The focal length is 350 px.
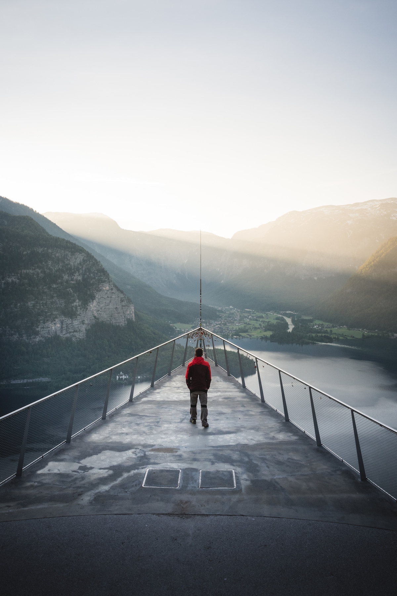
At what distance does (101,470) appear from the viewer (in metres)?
5.41

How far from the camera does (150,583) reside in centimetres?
326

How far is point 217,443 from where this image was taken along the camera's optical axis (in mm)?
6477

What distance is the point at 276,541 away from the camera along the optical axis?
3793 millimetres

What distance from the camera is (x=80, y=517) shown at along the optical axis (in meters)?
4.22

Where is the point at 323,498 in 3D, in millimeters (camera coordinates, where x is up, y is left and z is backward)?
(-2615, -1632, -4629)

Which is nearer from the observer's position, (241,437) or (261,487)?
(261,487)

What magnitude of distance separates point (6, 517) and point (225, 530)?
2.61 m

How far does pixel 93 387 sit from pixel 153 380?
3.06 meters

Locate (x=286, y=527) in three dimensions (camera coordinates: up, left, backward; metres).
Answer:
(-2.61, -0.99, -4.02)

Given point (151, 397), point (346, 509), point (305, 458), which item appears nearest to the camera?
point (346, 509)

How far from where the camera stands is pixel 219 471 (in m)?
5.39

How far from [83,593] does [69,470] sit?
96.9 inches

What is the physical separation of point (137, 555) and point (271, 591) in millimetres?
1344

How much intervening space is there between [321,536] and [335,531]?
7.9 inches

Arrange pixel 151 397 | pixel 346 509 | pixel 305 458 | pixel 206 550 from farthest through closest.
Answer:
pixel 151 397, pixel 305 458, pixel 346 509, pixel 206 550

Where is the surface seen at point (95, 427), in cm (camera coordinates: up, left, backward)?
(-270, 215, -740)

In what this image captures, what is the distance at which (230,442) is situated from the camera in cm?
652

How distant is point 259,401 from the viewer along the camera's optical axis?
9.49 m

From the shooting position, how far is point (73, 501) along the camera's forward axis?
4551mm

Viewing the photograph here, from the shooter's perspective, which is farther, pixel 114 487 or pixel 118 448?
pixel 118 448

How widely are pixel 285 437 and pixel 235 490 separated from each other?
2.23m
